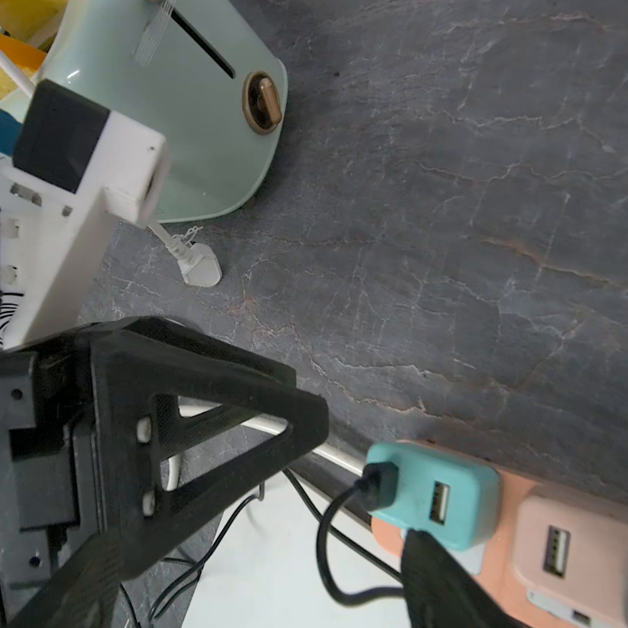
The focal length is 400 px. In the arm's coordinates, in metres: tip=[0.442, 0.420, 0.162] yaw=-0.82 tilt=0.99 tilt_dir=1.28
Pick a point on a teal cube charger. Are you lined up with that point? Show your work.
Teal cube charger: at (447, 501)
Spot straight below the gripper: (332, 535)
Error right in the image ≈ 0.024 m
Error up in the image ≈ 0.009 m
Image right, in the arm's axes = (cos(yaw), sin(yaw)) = (cos(-0.82), sin(-0.82)) = (0.682, -0.731)
Image up, in the arm's axes = (-sin(yaw), cos(yaw)) = (0.731, 0.682)
Move = error right × image right + error up × image up = 0.024 × (0.682, -0.731) + 0.009 × (0.731, 0.682) = (0.023, -0.011) m
Target = tip + move = (0.442, 0.420) + (0.023, -0.011) = (0.465, 0.409) m
Distance to move = √(0.023² + (-0.011)²) = 0.025 m
Lined up (within 0.02 m)? 0.025 ≥ 0.02, so no
